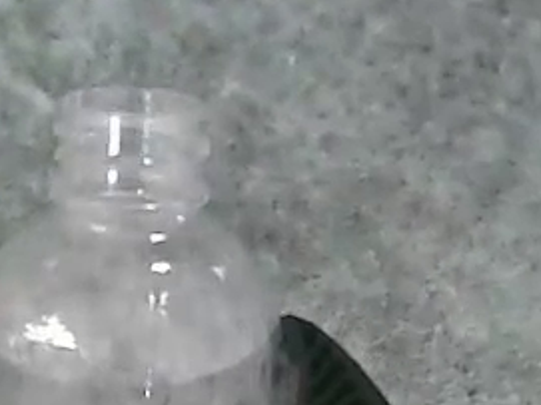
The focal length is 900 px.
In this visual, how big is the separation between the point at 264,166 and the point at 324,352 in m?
0.03

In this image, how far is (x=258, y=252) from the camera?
13.5 centimetres

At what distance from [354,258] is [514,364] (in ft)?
0.11

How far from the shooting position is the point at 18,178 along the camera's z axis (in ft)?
0.41

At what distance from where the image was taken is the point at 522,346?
0.492 ft

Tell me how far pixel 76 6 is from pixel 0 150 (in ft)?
0.08

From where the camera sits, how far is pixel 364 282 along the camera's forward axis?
14.1cm

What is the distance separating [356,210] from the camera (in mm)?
137

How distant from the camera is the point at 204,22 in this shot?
0.12m

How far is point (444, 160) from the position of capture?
0.14 meters

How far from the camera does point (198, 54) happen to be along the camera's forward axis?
4.89 inches

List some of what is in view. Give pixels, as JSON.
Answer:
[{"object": "clear bottle", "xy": [128, 300]}]

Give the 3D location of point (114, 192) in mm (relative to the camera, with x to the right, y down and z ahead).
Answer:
(-21, -1, 119)

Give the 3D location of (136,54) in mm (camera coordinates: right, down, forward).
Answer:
(-18, -20, 123)
